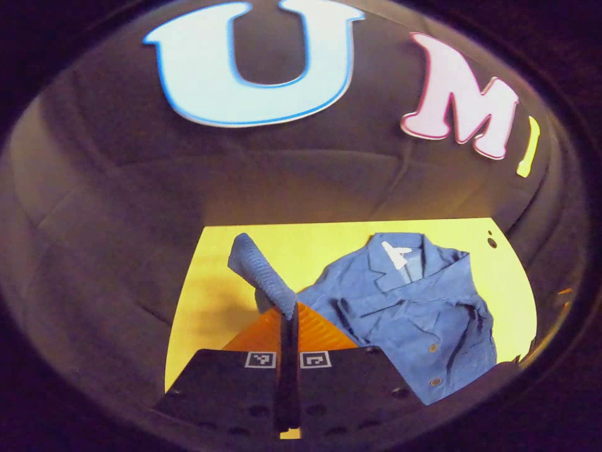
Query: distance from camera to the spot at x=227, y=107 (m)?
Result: around 0.243m
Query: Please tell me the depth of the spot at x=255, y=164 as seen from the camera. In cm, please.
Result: around 36.3cm
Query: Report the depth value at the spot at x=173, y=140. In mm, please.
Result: around 283mm
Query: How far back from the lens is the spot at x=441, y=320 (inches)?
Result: around 14.4in
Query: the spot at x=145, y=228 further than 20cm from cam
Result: yes
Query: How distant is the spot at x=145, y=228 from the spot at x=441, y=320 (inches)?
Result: around 33.8in
